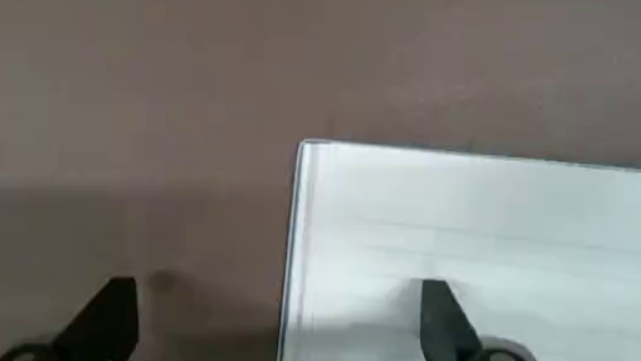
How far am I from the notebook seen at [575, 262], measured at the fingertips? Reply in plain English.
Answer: I estimate 9.1 cm.
